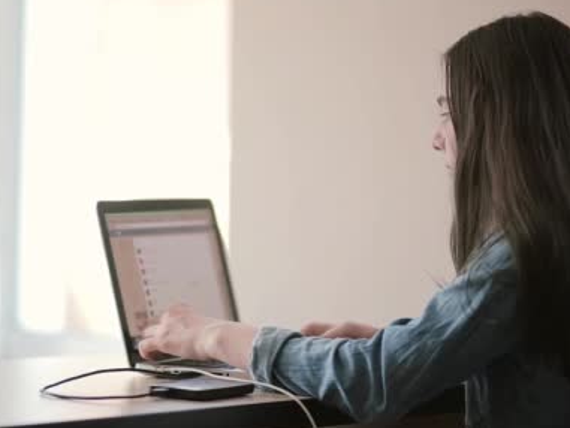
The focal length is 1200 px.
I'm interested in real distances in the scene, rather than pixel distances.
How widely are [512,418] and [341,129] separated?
1891 mm

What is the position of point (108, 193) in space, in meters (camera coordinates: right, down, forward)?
(-0.64, -0.07, 4.30)

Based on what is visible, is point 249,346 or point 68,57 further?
point 68,57

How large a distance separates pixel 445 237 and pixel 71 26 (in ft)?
5.94

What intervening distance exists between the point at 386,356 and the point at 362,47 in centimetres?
196

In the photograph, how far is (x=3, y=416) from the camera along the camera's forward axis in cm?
129

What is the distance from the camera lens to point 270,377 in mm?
1516

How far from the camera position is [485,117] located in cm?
150

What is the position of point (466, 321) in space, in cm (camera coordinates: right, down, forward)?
(21, 12, 137)

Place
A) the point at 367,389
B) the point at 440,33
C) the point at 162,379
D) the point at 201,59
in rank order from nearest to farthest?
the point at 367,389, the point at 162,379, the point at 440,33, the point at 201,59

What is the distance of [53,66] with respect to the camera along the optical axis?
14.3 ft

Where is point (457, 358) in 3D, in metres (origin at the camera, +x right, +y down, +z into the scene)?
(0.20, 0.17, 1.38)

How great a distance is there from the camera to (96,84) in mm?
4266

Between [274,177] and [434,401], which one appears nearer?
[434,401]

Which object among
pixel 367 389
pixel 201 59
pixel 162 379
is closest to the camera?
pixel 367 389

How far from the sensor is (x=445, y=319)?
1377 millimetres

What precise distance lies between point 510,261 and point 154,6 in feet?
9.85

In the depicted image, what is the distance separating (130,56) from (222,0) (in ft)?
1.29

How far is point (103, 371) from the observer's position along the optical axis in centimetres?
172

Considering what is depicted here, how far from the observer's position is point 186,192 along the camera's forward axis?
416cm

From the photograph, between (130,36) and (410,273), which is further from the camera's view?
(130,36)

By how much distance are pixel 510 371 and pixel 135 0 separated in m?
3.01

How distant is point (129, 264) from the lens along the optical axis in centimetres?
185
